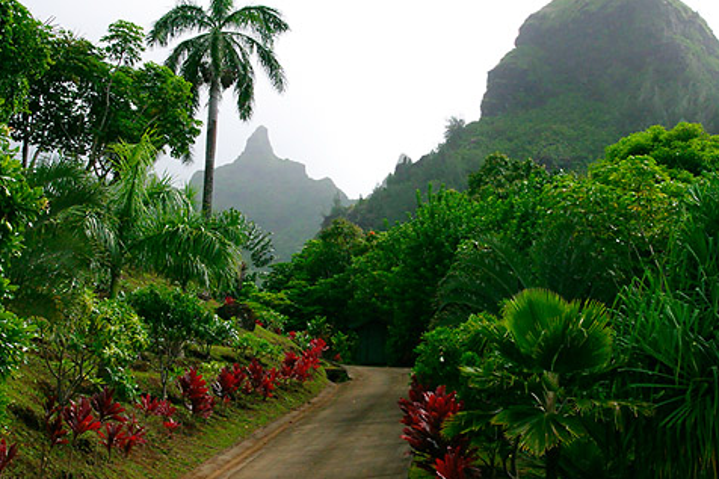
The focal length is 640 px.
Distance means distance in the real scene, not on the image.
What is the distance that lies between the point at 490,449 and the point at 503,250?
5.24m

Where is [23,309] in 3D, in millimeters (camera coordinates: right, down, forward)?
(-4198, 868, 7916)

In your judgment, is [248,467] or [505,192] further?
[505,192]

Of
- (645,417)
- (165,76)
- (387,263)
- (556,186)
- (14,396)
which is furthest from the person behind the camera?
(387,263)

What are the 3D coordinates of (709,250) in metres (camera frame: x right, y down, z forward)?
(3.46, 0.10, 6.31)

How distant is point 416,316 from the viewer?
70.5ft

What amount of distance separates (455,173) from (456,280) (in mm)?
53040

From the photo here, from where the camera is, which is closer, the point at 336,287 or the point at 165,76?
the point at 165,76

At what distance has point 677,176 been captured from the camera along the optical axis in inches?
607

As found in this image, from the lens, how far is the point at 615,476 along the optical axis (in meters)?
6.88

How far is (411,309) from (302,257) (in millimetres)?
22099

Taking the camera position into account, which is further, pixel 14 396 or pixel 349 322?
pixel 349 322

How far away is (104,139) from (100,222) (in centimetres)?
1230

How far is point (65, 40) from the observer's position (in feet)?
69.6

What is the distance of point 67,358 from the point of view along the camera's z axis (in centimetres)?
1053

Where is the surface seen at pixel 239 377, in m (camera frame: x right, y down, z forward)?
(-2.88, 3.29, 15.21)

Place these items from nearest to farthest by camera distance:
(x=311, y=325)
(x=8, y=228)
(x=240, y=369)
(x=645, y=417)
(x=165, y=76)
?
1. (x=8, y=228)
2. (x=645, y=417)
3. (x=240, y=369)
4. (x=165, y=76)
5. (x=311, y=325)

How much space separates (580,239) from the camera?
1152cm

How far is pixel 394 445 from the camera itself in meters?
12.3

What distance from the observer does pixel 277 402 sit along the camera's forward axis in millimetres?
16969

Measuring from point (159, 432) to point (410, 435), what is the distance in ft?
16.4

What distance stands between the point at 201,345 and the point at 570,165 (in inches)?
1820

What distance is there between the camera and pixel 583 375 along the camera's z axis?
6302 mm
